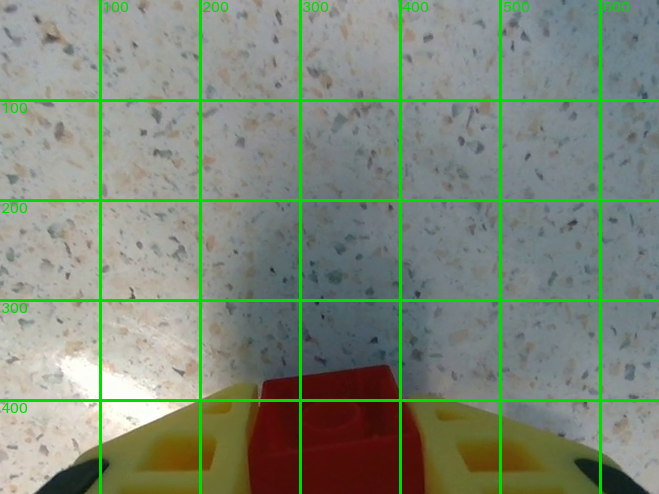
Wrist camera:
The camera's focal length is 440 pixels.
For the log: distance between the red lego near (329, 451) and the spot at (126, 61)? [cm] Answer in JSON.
{"result_cm": 8.9}
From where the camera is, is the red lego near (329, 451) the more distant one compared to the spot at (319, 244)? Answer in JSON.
{"result": false}
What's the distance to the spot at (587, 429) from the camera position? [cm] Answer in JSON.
{"result_cm": 11.6}
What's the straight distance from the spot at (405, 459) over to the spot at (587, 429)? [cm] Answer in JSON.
{"result_cm": 8.1}
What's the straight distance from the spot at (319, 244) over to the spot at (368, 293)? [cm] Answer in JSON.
{"result_cm": 1.7}
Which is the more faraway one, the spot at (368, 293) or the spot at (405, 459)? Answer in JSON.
{"result": "spot at (368, 293)"}
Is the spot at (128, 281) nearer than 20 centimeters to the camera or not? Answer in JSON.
{"result": true}
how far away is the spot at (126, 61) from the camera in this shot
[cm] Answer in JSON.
{"result_cm": 9.3}
